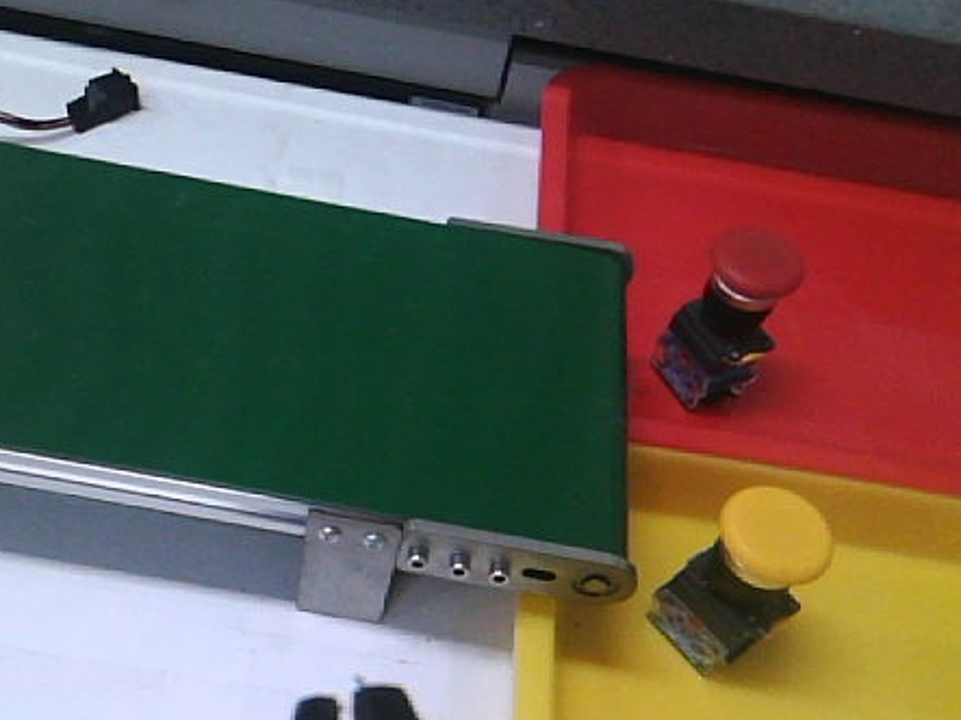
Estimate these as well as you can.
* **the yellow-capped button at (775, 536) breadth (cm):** 3.6
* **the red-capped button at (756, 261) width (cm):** 3.5
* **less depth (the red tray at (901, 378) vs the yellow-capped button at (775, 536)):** yellow-capped button
